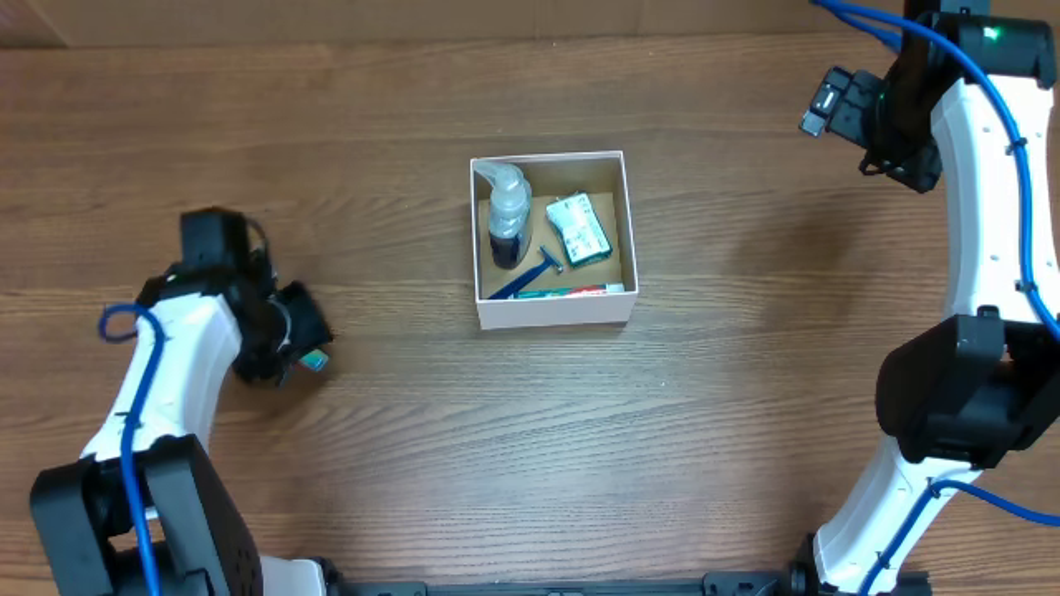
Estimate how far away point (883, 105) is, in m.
0.666
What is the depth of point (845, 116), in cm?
71.2
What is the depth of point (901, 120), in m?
0.641
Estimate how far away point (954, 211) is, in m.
0.526
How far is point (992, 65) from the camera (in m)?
0.520
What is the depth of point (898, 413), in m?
0.525
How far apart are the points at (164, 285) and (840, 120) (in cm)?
61.6
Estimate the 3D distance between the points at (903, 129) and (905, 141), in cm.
2.6
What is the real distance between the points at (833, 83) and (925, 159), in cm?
11.2
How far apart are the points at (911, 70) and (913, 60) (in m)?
0.007
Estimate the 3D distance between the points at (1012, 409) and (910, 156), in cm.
29.3
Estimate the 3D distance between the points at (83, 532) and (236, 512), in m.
0.084
